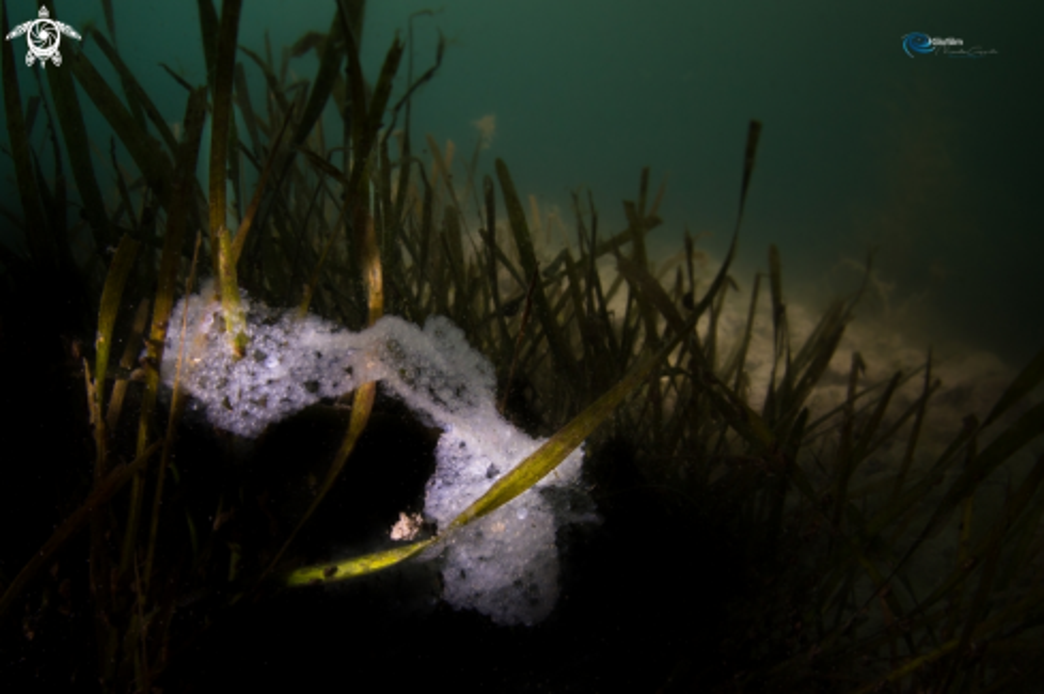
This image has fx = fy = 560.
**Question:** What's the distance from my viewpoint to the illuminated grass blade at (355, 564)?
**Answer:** The illuminated grass blade at (355, 564) sits 33.2 centimeters from the camera.

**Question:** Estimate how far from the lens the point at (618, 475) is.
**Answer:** In camera coordinates, the point at (618, 475) has a depth of 46.9 centimeters.

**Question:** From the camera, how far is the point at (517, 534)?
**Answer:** Relative to the camera, the point at (517, 534) sits at a depth of 38.4 centimeters.

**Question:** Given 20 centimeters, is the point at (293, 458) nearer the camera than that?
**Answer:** Nope

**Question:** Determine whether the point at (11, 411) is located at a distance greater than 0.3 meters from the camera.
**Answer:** Yep

